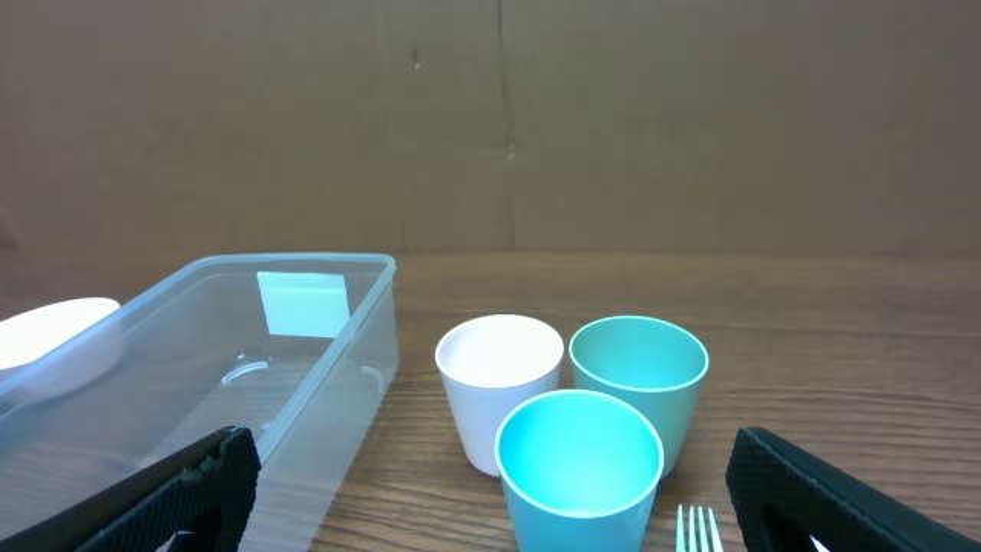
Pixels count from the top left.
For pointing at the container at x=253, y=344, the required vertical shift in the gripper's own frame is down.
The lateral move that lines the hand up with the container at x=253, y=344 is 21.5 cm left.
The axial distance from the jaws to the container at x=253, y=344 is 31.3 cm.
